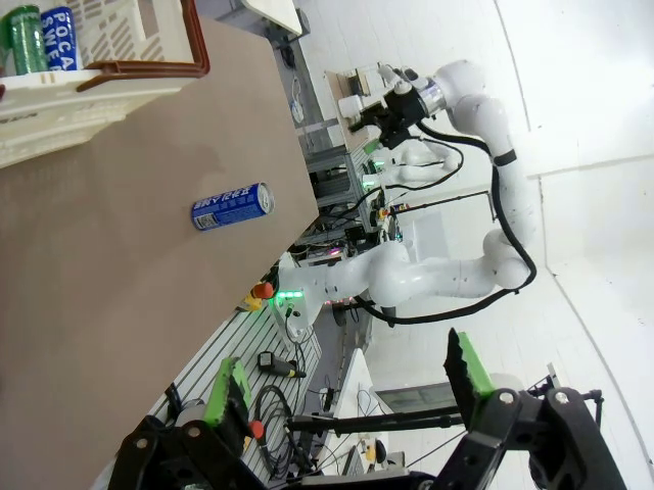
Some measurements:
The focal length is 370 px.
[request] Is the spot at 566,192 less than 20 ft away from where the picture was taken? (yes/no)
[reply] yes
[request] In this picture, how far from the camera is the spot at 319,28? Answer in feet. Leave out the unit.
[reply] 12.0
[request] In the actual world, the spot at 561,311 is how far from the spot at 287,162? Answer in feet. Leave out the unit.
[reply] 11.6
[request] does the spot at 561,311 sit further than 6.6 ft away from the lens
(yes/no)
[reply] yes
